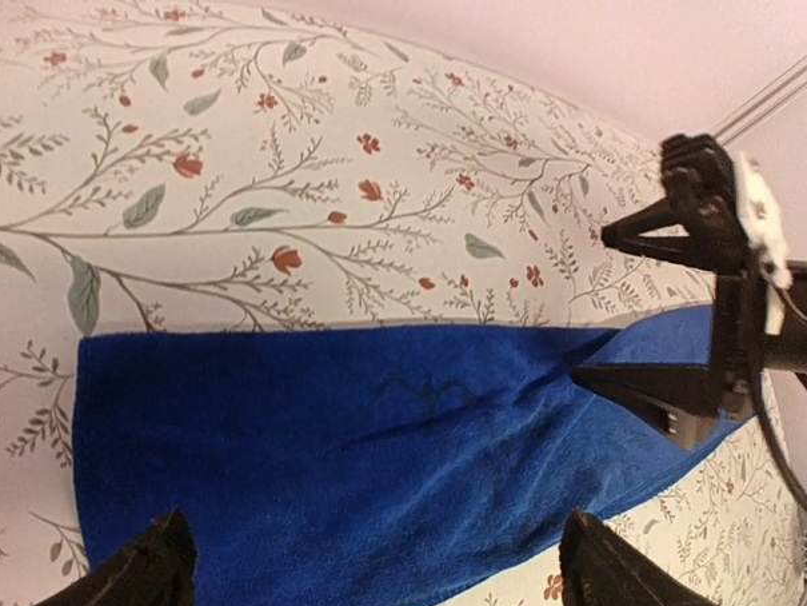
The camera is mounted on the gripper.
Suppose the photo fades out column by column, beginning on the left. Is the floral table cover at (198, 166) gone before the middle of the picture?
Yes

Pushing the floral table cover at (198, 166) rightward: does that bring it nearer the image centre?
Yes

